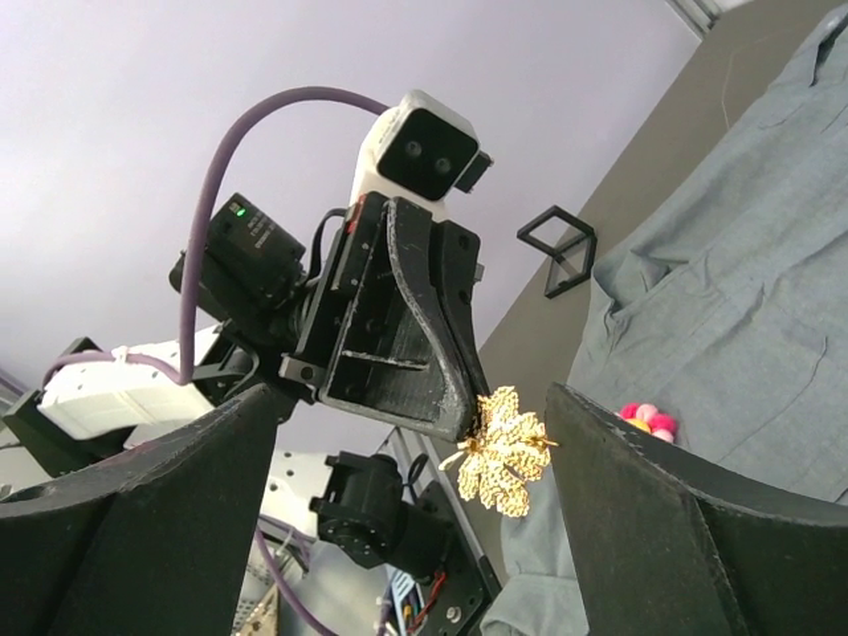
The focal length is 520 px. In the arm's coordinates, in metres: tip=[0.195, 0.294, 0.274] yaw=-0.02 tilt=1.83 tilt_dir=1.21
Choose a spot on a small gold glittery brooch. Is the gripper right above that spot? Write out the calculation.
Small gold glittery brooch: pixel (508, 453)
Where the gripper would land: (504, 455)
Offset right in the image ≈ 0.002 m
Offset up in the image ≈ 0.000 m
Image right, in the arm's axes = (cos(yaw), sin(yaw)) = (cos(-0.02), sin(-0.02)) = (1.000, -0.020)
Image up, in the arm's axes = (-sin(yaw), cos(yaw)) = (0.020, 1.000)
Move = offset right · image right + offset up · image up = 0.002 · (1.000, -0.020) + 0.000 · (0.020, 1.000) = (0.002, 0.000) m
New position = tip + move = (0.195, 0.294) + (0.002, 0.000) = (0.197, 0.294) m
Length of the move = √(0.002² + 0.000²) = 0.002 m
Lined up (within 0.02 m)? 0.002 < 0.02, so yes
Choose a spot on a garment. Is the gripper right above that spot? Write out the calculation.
Garment: pixel (717, 325)
Where the gripper would land: (504, 455)
Offset right in the image ≈ 0.077 m
Offset up in the image ≈ 0.236 m
Image right, in the arm's axes = (cos(yaw), sin(yaw)) = (cos(-0.02), sin(-0.02)) = (1.000, -0.020)
Image up, in the arm's axes = (-sin(yaw), cos(yaw)) = (0.020, 1.000)
Move = offset right · image right + offset up · image up = 0.077 · (1.000, -0.020) + 0.236 · (0.020, 1.000) = (0.082, 0.234) m
New position = tip + move = (0.195, 0.294) + (0.082, 0.234) = (0.277, 0.528) m
Length of the move = √(0.082² + 0.234²) = 0.248 m
Lined up (within 0.02 m)? 0.248 ≥ 0.02, so no
